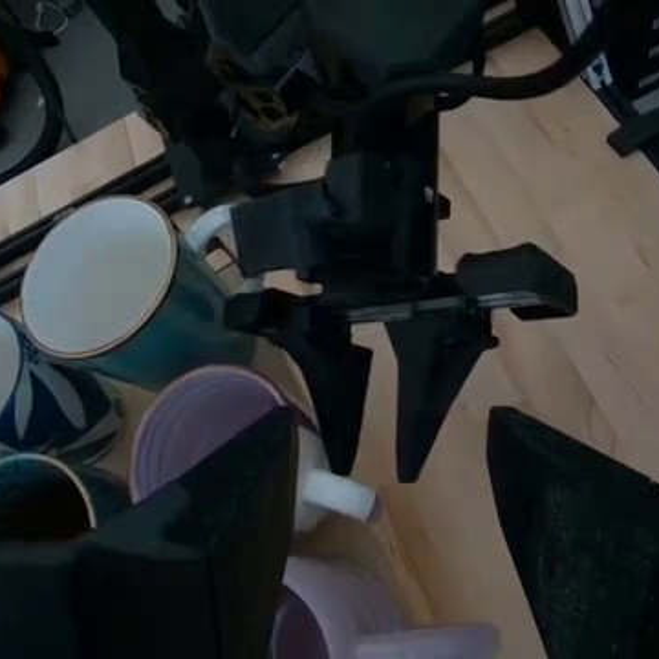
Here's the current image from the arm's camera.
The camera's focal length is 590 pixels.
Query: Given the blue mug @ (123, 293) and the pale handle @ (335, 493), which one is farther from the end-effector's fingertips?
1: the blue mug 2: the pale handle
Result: 1
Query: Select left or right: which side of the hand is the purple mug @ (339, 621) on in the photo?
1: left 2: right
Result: 1
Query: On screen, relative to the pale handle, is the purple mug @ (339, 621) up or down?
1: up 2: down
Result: 2
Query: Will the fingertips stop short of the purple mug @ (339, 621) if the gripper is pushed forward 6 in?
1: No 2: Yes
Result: 1
